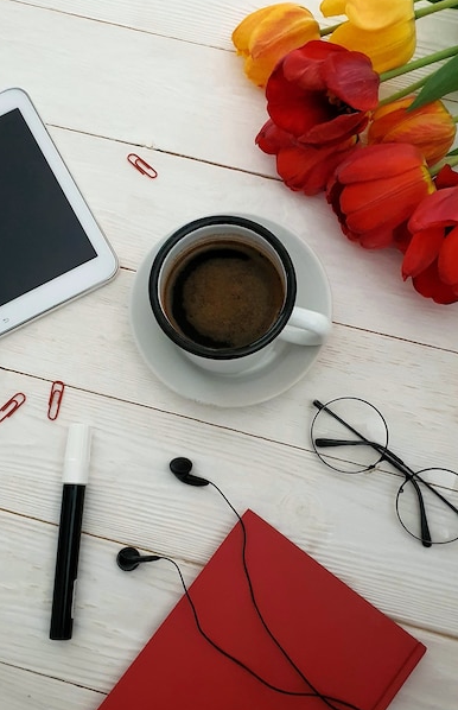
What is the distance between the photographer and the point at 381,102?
0.66 metres

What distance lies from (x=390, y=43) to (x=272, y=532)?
0.48 m

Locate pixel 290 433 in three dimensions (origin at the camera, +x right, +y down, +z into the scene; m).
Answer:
(0.06, 0.08, 0.69)

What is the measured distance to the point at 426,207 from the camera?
580 millimetres

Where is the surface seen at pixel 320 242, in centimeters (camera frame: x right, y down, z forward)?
(10, -12, 72)

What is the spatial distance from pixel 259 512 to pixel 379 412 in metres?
0.16

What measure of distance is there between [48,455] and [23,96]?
39cm

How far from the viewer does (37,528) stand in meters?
0.69

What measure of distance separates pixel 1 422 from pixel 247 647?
1.10 feet

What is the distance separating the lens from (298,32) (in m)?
0.66

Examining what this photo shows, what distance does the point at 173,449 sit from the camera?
2.27 ft

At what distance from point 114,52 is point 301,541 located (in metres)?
0.56

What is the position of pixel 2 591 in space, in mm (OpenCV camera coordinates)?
(-226, 237, 678)

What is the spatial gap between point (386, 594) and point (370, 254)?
1.13ft

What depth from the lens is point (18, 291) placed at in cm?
70

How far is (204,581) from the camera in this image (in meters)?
0.67

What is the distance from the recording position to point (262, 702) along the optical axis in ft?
2.13

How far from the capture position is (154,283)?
1.94 feet
